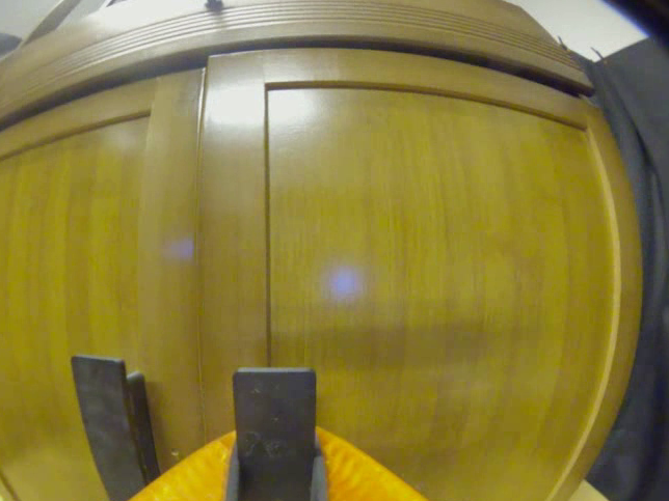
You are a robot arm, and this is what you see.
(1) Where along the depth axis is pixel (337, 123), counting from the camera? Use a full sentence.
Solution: Pixel (337, 123) lies at roughly 15.9 centimeters from the camera.
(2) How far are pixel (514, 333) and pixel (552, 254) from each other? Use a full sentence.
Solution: The distance from pixel (514, 333) to pixel (552, 254) is 5.6 centimeters.
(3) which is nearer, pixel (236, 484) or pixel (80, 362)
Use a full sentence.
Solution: Between pixel (236, 484) and pixel (80, 362), the one that comes first in depth is pixel (236, 484).
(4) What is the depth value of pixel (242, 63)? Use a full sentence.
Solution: The range from the camera to pixel (242, 63) is 15.6 centimeters.
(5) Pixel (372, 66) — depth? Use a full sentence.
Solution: From the viewpoint of this photo, pixel (372, 66) is 16.4 centimeters away.
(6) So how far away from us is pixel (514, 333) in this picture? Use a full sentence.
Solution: The estimated depth of pixel (514, 333) from the camera is 15.8 centimeters.
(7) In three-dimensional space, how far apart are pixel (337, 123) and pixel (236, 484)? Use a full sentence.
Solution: A string stretched from pixel (337, 123) to pixel (236, 484) would measure 18.1 centimeters.
